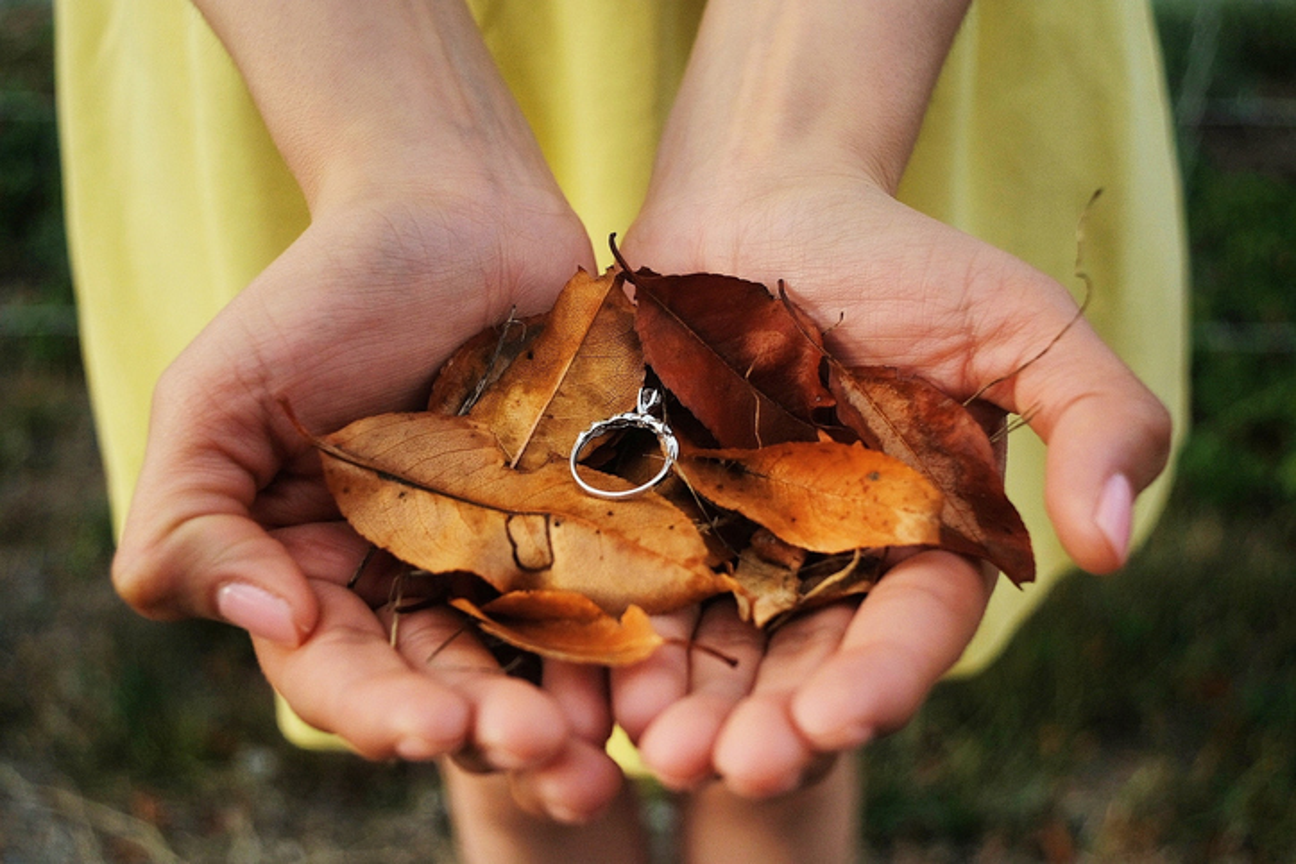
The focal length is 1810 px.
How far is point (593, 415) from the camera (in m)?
0.356
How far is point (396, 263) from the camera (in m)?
0.356
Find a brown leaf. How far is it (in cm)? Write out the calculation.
Position in the image: (511, 517)
Endpoints: (321, 449), (729, 585)
Size in pixels = √((729 − 321)² + (585 − 449)²) = 430 px
Real size ≈ 7.7 cm
Depth = focal length × real size / size in pixels = 1810 × 7.7 / 430 = 32.4 cm
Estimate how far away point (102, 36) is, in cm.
42.7
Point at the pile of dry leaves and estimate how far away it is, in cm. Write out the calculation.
Position in the image: (724, 499)
Endpoints: (326, 473), (997, 462)
Size in pixels = √((997 − 326)² + (473 − 462)²) = 671 px
Real size ≈ 12.3 cm
Depth = focal length × real size / size in pixels = 1810 × 12.3 / 671 = 33.2 cm
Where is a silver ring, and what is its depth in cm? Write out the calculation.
Position in the image: (629, 423)
Endpoints: (580, 487), (661, 399)
Size in pixels = √((661 − 580)² + (487 − 399)²) = 120 px
Real size ≈ 2.3 cm
Depth = focal length × real size / size in pixels = 1810 × 2.3 / 120 = 34.7 cm
